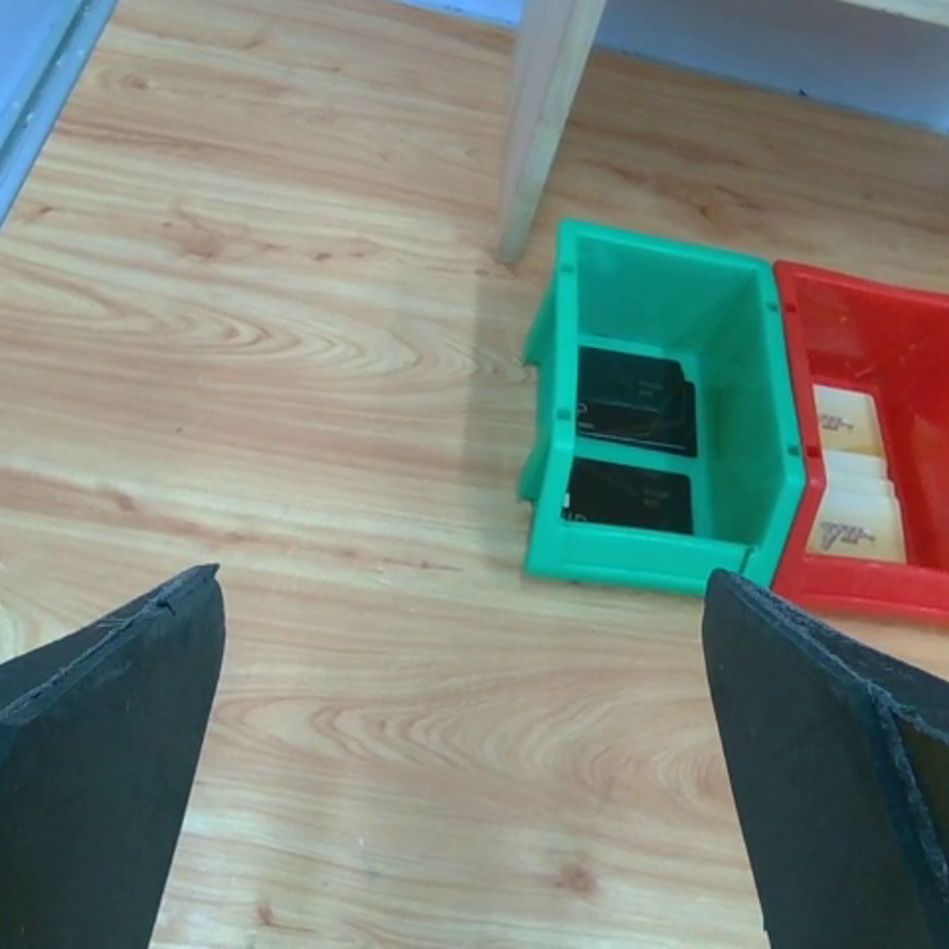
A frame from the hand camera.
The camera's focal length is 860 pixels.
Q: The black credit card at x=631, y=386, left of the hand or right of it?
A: right
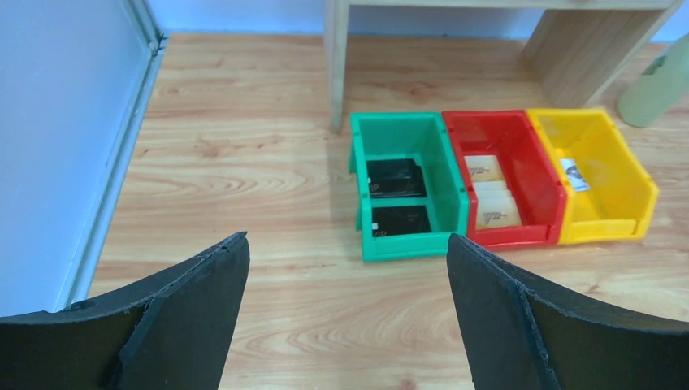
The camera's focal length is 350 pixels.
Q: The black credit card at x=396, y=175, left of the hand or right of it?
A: right
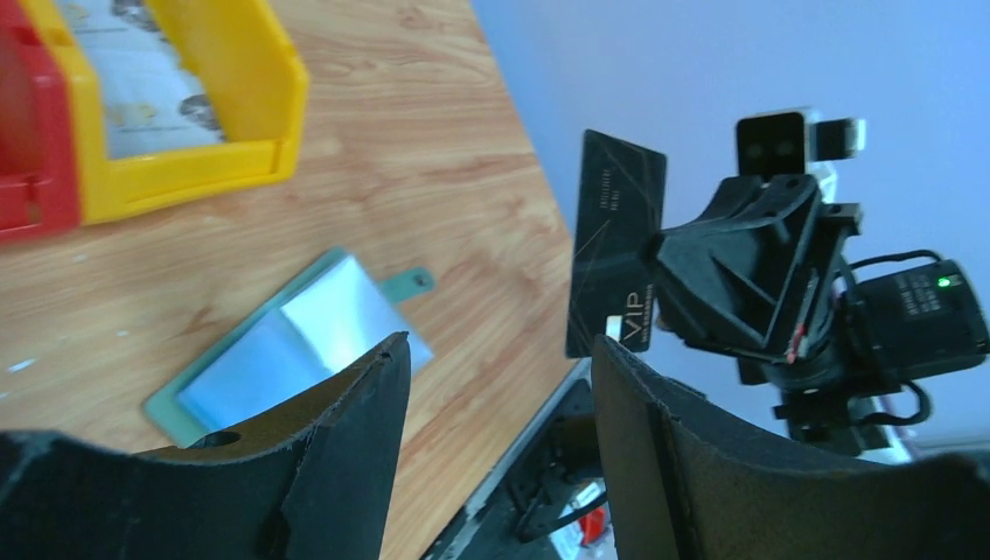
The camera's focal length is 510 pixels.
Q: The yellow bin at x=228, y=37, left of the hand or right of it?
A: left
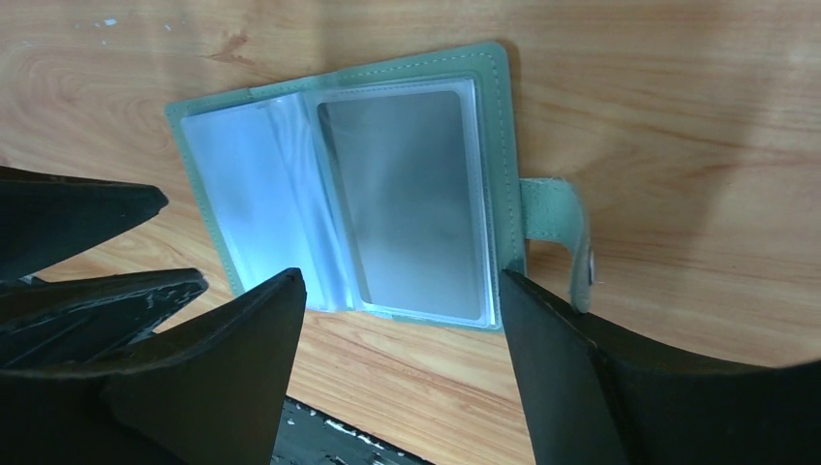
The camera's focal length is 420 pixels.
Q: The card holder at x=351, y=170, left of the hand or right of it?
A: left
